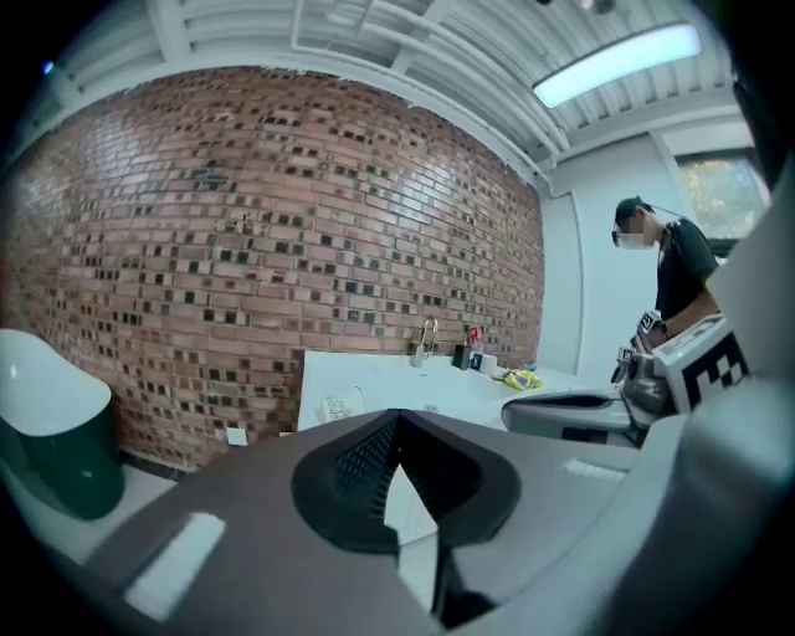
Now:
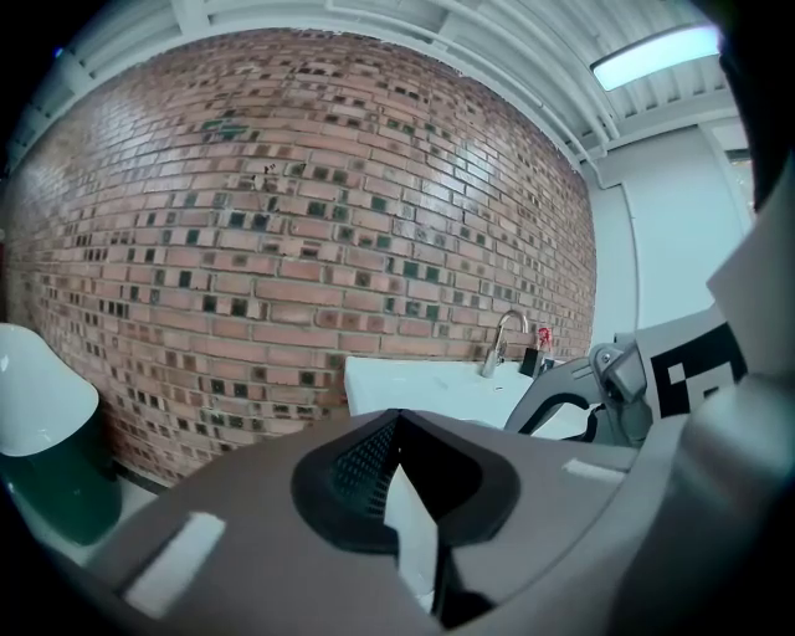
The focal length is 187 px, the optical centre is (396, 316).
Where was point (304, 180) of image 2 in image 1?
[272, 225]
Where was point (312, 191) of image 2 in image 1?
[278, 234]
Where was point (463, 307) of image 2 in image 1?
[395, 313]
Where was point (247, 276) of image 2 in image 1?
[235, 295]
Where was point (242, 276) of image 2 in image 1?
[232, 295]
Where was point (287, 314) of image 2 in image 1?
[264, 321]
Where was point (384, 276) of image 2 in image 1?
[331, 293]
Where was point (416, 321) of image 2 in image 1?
[357, 324]
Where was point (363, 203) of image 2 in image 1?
[314, 240]
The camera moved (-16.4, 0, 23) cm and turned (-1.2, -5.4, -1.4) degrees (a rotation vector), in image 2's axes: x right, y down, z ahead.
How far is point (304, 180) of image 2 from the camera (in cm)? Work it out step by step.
In image 1: (272, 225)
Lens distortion: too large to triangulate
Depth by eye ≈ 44.3 cm
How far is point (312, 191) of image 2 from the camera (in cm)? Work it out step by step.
In image 1: (278, 234)
Lens distortion: too large to triangulate
Depth by eye ≈ 45.5 cm
